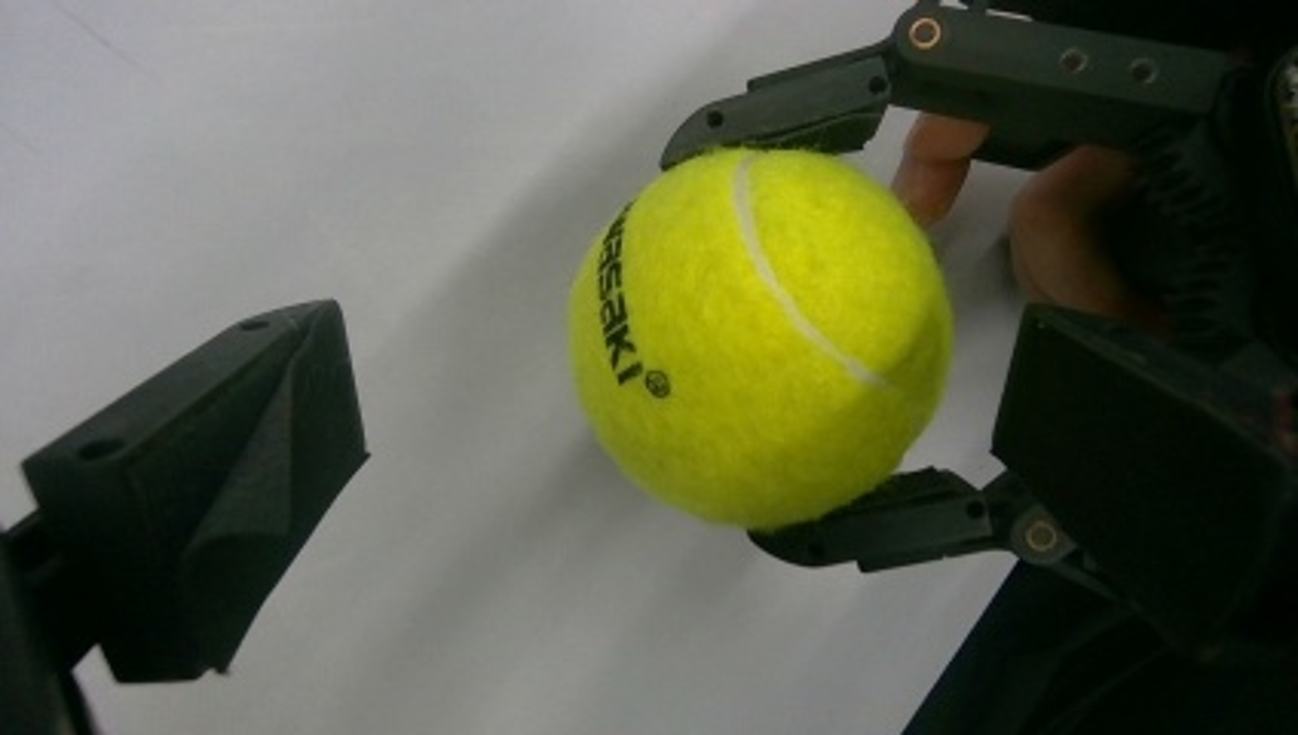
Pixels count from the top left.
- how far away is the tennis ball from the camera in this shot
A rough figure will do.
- 93 millimetres
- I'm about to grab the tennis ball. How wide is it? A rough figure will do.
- 61 millimetres
